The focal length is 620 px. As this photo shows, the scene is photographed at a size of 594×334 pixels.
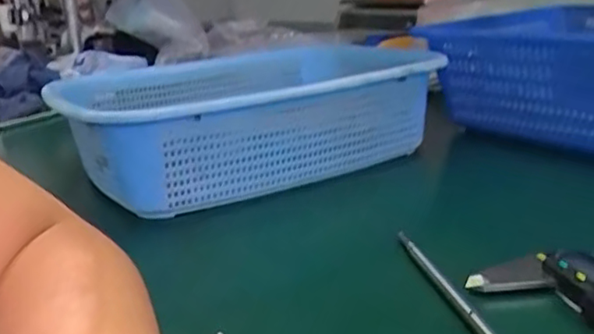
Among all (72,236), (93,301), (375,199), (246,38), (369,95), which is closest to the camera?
(93,301)

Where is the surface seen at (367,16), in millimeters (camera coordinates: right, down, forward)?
(111, -237, 978)

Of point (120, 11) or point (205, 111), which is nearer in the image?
point (205, 111)

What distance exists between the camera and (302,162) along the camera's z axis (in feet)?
1.65

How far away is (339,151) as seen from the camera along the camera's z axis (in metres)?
0.52

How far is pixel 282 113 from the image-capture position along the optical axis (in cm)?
47.2

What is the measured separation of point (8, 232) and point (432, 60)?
379mm

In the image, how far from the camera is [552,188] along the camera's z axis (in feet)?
1.88

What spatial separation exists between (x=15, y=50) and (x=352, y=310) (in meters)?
1.01

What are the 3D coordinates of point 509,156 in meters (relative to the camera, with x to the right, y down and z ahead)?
(0.202, -0.010, 0.590)

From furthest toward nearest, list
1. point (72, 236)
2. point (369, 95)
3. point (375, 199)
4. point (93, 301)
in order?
point (375, 199) → point (369, 95) → point (72, 236) → point (93, 301)

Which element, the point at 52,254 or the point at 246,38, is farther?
the point at 246,38

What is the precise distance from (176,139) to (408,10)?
0.51 m

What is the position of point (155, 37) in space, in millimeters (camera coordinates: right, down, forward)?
(-266, -243, 1165)

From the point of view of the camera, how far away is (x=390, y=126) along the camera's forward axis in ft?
1.74

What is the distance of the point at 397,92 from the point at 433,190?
0.13 meters

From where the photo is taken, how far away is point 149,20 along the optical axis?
112.5 cm

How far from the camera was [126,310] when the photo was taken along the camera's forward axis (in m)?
0.24

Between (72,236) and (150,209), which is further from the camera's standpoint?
(150,209)

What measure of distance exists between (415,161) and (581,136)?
0.473 feet

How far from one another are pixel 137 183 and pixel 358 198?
19.7cm

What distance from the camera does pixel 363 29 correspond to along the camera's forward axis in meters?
0.99

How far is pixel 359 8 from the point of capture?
994mm
